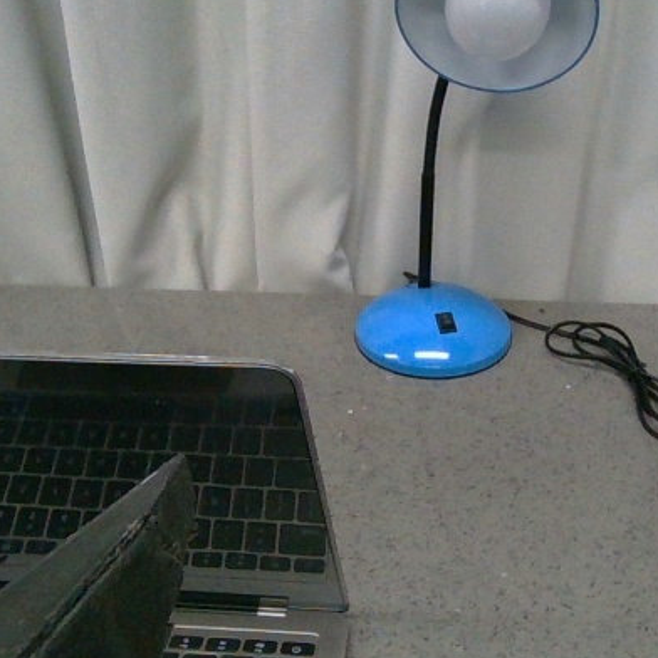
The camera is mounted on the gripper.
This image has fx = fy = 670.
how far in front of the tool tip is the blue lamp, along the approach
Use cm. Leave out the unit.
33.0

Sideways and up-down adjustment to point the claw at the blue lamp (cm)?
right by 3.3 and up by 3.4

